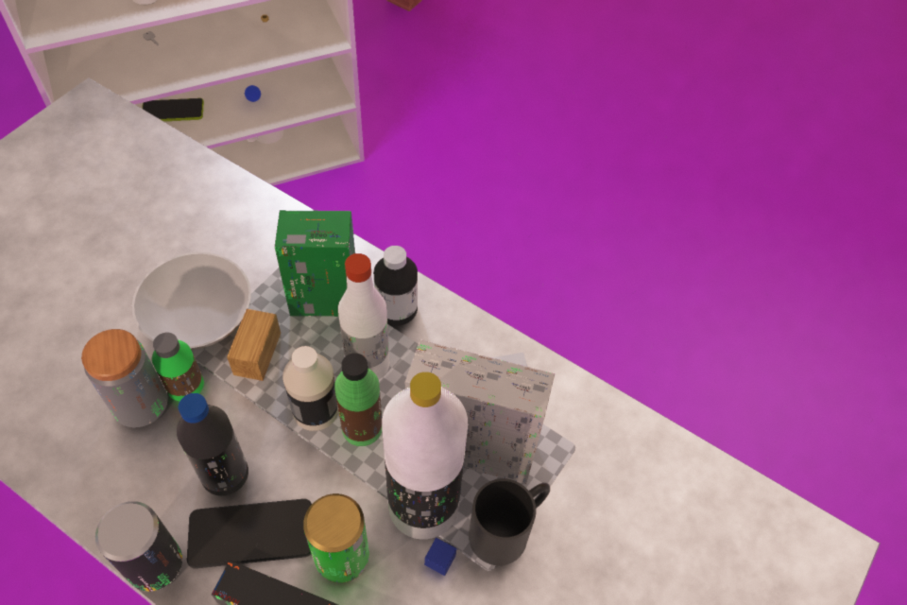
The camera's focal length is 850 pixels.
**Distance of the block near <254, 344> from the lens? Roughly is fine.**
113 centimeters

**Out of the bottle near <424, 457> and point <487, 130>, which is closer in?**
The bottle near <424, 457>

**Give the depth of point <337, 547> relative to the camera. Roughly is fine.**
91 centimeters

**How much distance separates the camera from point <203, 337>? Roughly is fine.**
119 centimeters

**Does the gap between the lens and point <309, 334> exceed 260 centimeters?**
No

